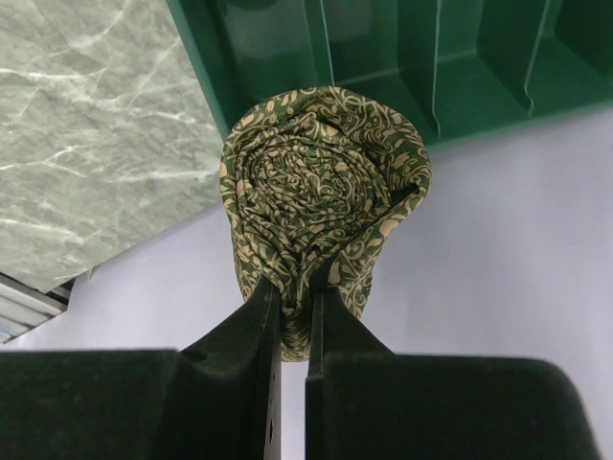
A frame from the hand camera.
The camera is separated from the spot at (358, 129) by 14.4 cm.
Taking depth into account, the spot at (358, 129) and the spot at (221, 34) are 16.4 cm apart.
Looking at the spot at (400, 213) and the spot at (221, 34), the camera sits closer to the spot at (400, 213).
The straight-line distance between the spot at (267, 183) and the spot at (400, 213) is 4.5 cm.
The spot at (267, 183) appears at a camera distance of 13.9 cm.
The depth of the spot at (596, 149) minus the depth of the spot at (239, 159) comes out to 11.8 cm.
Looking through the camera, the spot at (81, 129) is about 29.5 cm away.
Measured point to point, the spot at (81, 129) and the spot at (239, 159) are 21.1 cm apart.
